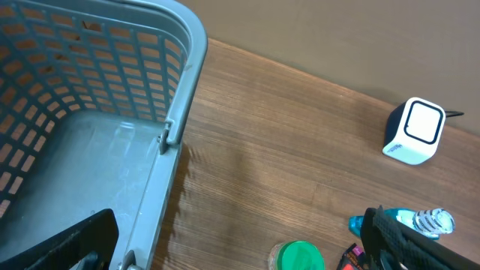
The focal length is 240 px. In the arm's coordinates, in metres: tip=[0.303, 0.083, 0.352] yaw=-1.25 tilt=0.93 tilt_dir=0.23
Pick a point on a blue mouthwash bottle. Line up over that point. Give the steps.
Blue mouthwash bottle: pixel (432, 222)
Where the gripper would land: (211, 250)
Gap right in the image ~ 0.284 m
Gap up in the image ~ 0.032 m
Image right, in the arm's axes = (cos(yaw), sin(yaw)) = (cos(-1.25), sin(-1.25)) = (0.315, -0.949)
Image up, in the arm's axes = (-sin(yaw), cos(yaw)) = (0.949, 0.315)
Move = gap right * image right + gap up * image up = 0.284 * (0.315, -0.949) + 0.032 * (0.949, 0.315) = (0.120, -0.259) m
Goal = tip + move = (0.303, 0.083) + (0.120, -0.259) = (0.423, -0.176) m
Distance to move = sqrt(0.120**2 + (-0.259)**2) = 0.285 m
Lined up before the move (within 0.02 m)? 0.285 >= 0.02, so no
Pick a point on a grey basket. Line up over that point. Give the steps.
Grey basket: pixel (102, 57)
Where the gripper would land: (211, 250)
Gap right in the image ~ -0.178 m
Gap up in the image ~ 0.246 m
Image right, in the arm's axes = (cos(yaw), sin(yaw)) = (cos(-1.25), sin(-1.25)) = (0.315, -0.949)
Image up, in the arm's axes = (-sin(yaw), cos(yaw)) = (0.949, 0.315)
Move = gap right * image right + gap up * image up = -0.178 * (0.315, -0.949) + 0.246 * (0.949, 0.315) = (0.177, 0.246) m
Goal = tip + move = (0.303, 0.083) + (0.177, 0.246) = (0.480, 0.329) m
Distance to move = sqrt(0.177**2 + 0.246**2) = 0.303 m
Lined up before the move (within 0.02 m)? 0.303 >= 0.02, so no
